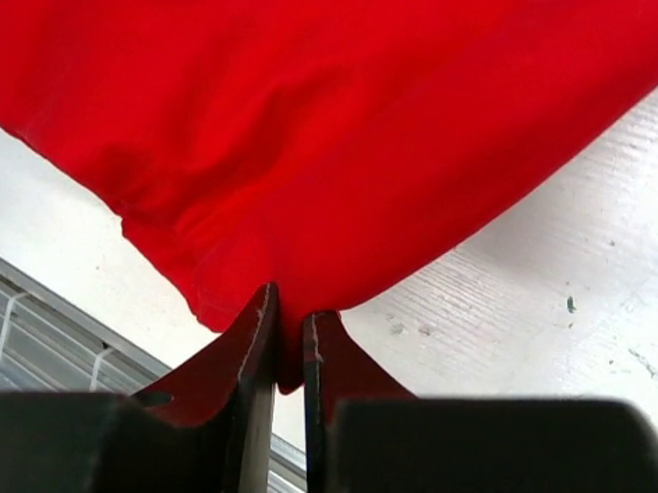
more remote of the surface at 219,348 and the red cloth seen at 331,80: the red cloth seen at 331,80
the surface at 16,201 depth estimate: 402 mm
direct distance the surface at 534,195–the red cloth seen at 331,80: 113 mm
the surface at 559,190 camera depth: 261 mm
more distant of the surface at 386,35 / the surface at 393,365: the surface at 393,365
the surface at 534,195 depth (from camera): 265 mm
